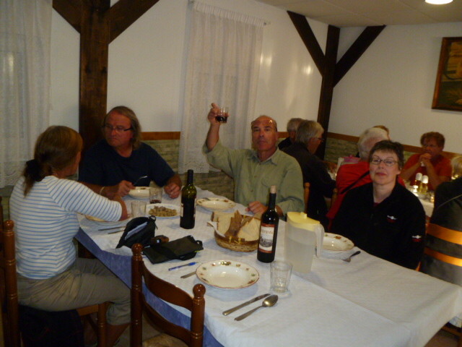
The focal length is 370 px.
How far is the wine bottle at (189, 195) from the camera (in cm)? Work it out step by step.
Edge pixels: (190, 169), (186, 229)
True span: about 31.0 cm
Span in the image = sqrt((190 - 186)^2 + (229 - 169)^2) = 60 px
Depth = focal length * true span / span in the image = 370 * 31.0 / 60 = 191.2 cm
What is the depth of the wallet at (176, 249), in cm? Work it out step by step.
Edge pixels: (145, 256), (202, 243)
True span: about 24.8 cm
Span in the image = sqrt((202 - 145)^2 + (256 - 243)^2) = 58 px
Depth = focal length * true span / span in the image = 370 * 24.8 / 58 = 158.2 cm
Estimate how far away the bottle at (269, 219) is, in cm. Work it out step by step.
Edge pixels: (273, 185), (264, 263)
True span: about 33.0 cm
Span in the image = sqrt((273 - 264)^2 + (263 - 185)^2) = 79 px
Depth = focal length * true span / span in the image = 370 * 33.0 / 79 = 154.6 cm
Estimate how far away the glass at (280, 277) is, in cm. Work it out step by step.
Edge pixels: (279, 260), (279, 294)
True span: about 12.4 cm
Span in the image = 294 - 260 = 34 px
Depth = focal length * true span / span in the image = 370 * 12.4 / 34 = 134.9 cm
